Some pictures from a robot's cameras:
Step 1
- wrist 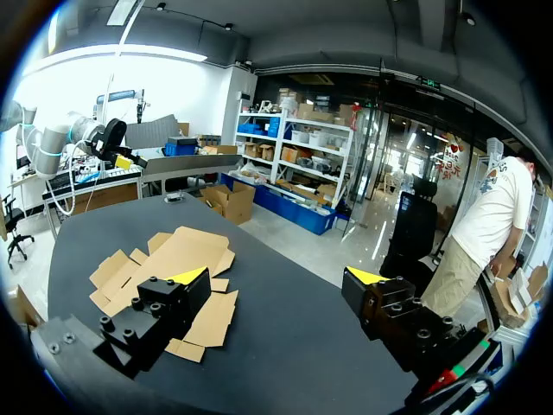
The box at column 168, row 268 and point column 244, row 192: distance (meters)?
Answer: 1.77 m.
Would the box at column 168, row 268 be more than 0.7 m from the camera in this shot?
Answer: Nope.
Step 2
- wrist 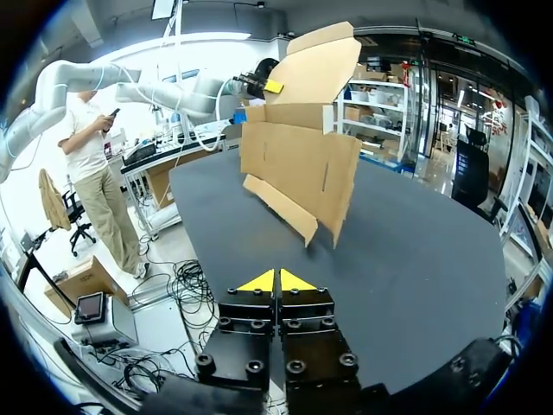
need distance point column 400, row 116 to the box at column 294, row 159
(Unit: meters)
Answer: 2.79 m.
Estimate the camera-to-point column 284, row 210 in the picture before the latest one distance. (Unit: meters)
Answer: 2.54 m.
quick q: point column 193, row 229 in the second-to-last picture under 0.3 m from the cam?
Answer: Nope.
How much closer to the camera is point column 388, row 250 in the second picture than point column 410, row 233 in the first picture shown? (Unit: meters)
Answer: 0.87 m.
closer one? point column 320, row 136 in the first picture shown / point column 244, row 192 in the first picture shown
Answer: Point column 244, row 192 in the first picture shown.
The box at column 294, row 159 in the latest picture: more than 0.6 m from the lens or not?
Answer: Nope.
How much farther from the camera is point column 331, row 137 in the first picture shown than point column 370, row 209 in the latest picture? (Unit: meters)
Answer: 2.14 m.
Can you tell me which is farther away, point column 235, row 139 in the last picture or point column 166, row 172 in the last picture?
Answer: Point column 235, row 139 in the last picture.
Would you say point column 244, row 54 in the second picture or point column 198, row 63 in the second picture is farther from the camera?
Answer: Point column 244, row 54 in the second picture.
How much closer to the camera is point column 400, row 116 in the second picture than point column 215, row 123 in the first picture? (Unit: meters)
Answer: 1.35 m.
